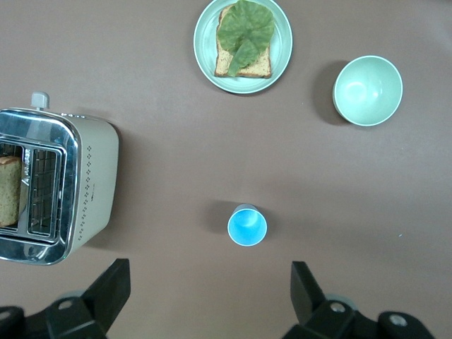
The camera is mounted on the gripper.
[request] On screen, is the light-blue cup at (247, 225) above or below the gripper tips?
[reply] above
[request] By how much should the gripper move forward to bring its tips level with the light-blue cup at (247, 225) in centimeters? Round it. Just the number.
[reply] 44
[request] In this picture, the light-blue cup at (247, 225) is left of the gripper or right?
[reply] right
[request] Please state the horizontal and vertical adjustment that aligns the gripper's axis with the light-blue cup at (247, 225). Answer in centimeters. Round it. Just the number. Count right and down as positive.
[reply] 5, 9
